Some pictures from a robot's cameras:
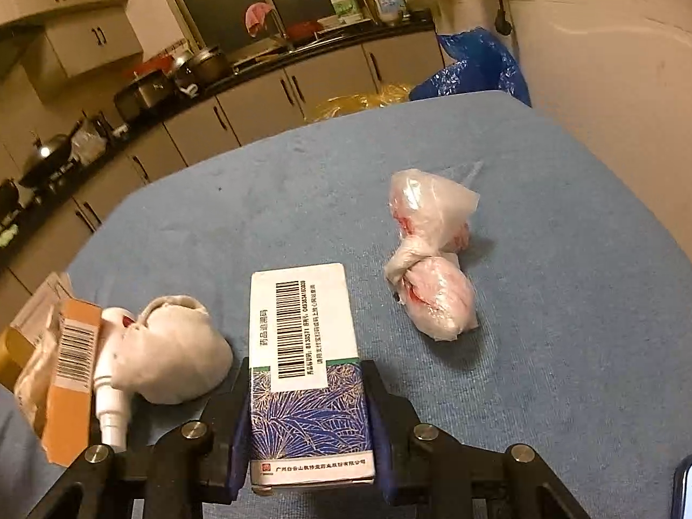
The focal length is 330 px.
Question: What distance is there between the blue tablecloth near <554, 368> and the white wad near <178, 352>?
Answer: Around 18.6 centimeters.

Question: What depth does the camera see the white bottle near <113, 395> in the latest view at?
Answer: Close to 15.9 centimeters.

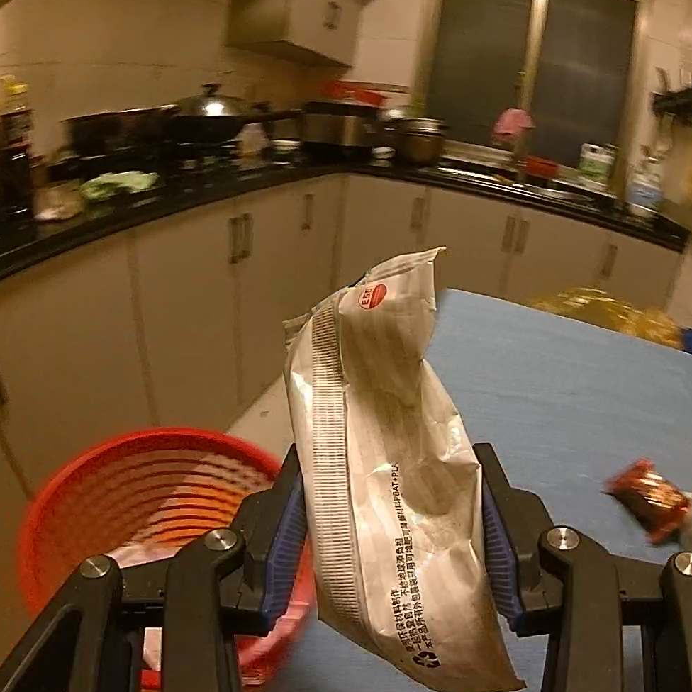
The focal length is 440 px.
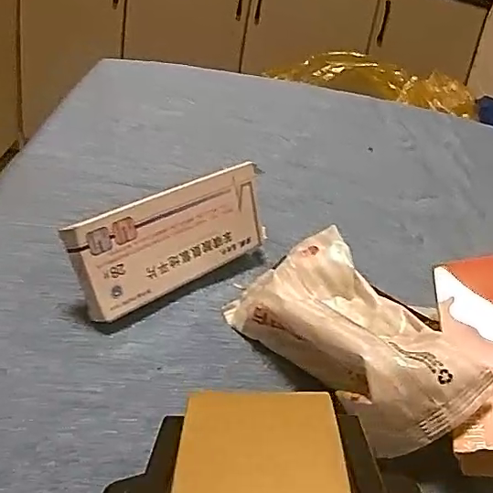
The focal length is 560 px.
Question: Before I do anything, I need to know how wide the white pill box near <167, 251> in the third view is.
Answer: Probably around 5.2 centimeters.

